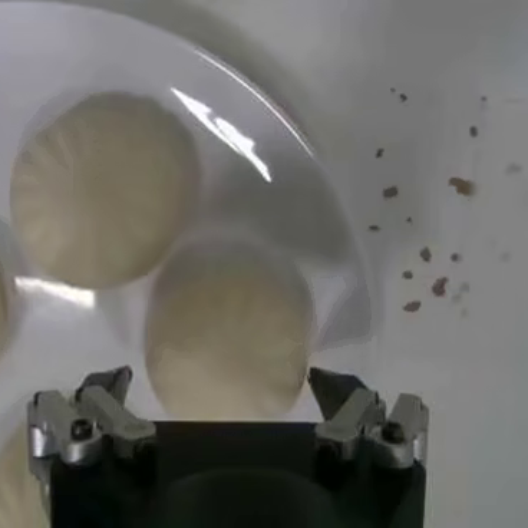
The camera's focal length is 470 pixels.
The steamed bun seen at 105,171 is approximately 7.9 centimeters in width.
